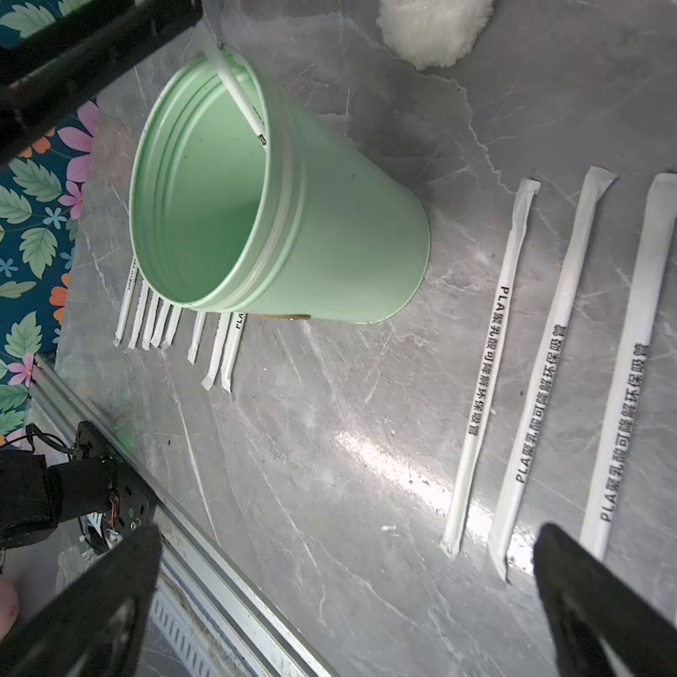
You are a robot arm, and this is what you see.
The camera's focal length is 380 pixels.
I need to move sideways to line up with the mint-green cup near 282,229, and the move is 2.2 centimetres left.
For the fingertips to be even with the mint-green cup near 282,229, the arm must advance 9.0 centimetres.
